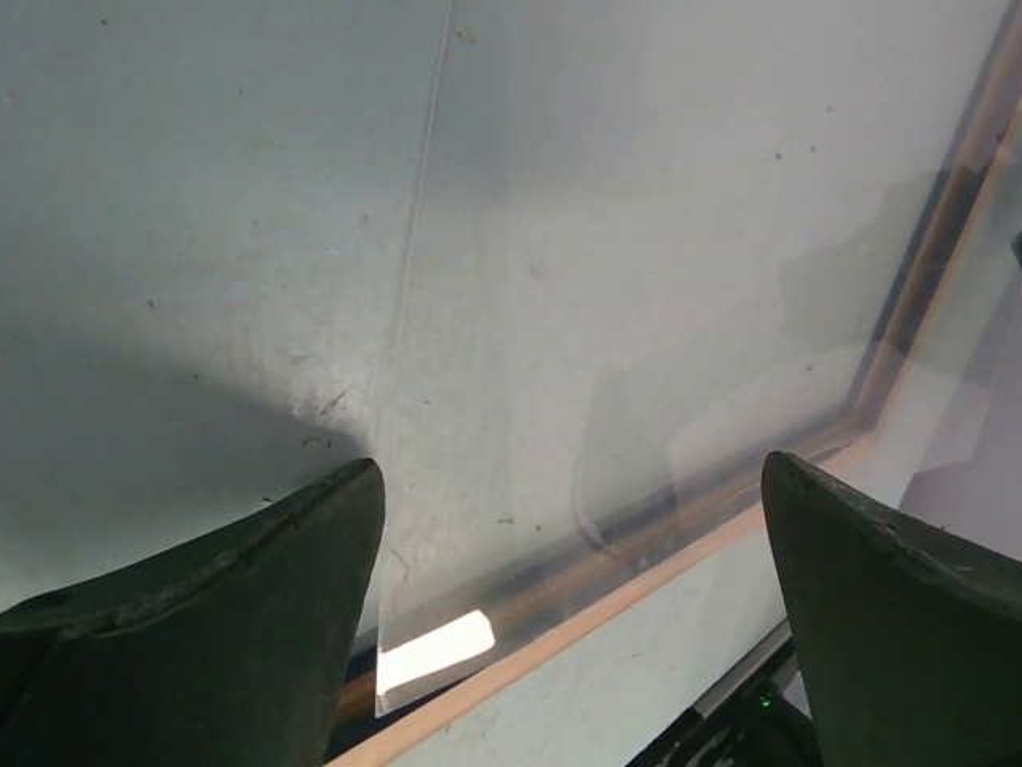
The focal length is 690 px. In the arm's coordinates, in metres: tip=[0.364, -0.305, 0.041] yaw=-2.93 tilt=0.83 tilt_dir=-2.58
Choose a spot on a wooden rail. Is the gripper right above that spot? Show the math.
Wooden rail: pixel (658, 576)
Where the gripper would land: (474, 408)
Error right in the picture ≈ 0.059 m
Error up in the picture ≈ -0.101 m
Picture right, in the arm's axes = (cos(yaw), sin(yaw)) = (cos(-2.93), sin(-2.93)) = (-0.978, -0.210)
Picture up, in the arm's axes = (-sin(yaw), cos(yaw)) = (0.210, -0.978)
Move = error right * picture right + error up * picture up = 0.059 * (-0.978, -0.210) + (-0.101) * (0.210, -0.978) = (-0.079, 0.086) m
New position = tip + move = (0.364, -0.305) + (-0.079, 0.086) = (0.285, -0.219) m
Distance to move = sqrt((-0.079)^2 + 0.086^2) = 0.117 m
Lined up (within 0.02 m)? 0.117 >= 0.02, so no
